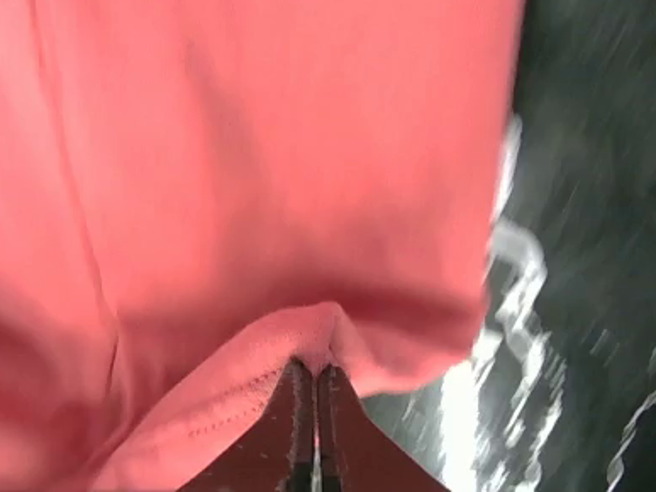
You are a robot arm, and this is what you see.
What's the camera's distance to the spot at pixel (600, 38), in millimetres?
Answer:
154mm
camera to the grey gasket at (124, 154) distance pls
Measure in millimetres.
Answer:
I can't find the grey gasket in this picture.
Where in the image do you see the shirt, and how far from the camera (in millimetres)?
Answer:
(199, 102), 163mm
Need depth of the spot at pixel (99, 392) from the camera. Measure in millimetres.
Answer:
195mm
